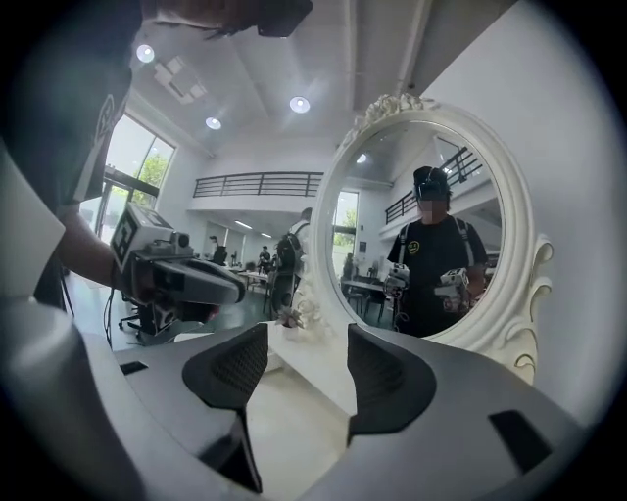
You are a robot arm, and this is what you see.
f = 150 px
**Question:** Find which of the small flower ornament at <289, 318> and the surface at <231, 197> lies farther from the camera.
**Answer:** My answer is the surface at <231, 197>.

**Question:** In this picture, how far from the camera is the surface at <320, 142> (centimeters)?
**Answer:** Roughly 433.1 centimeters from the viewpoint.

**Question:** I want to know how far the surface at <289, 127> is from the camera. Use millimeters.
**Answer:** About 3974 millimeters.

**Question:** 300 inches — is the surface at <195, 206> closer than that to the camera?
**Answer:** Yes.

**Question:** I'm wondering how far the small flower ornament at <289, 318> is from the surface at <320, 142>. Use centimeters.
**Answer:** Approximately 545.2 centimeters.

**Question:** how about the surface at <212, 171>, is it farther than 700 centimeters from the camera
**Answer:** No.

